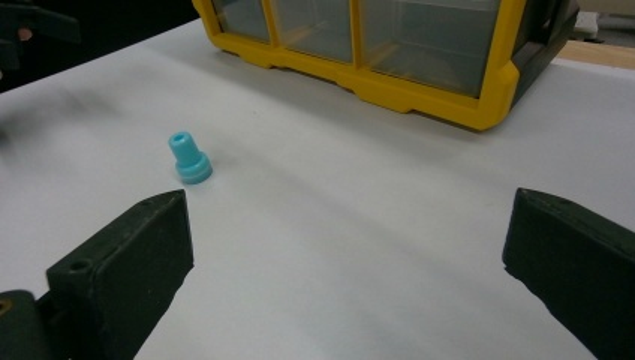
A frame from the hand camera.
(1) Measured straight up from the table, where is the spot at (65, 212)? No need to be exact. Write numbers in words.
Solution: zero inches
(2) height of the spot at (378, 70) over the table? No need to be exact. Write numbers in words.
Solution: one inch
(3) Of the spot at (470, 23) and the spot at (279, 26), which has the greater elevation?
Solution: the spot at (470, 23)
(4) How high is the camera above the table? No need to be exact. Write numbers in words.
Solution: six inches
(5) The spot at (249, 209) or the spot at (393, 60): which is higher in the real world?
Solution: the spot at (393, 60)
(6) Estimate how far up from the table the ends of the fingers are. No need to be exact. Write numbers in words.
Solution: three inches
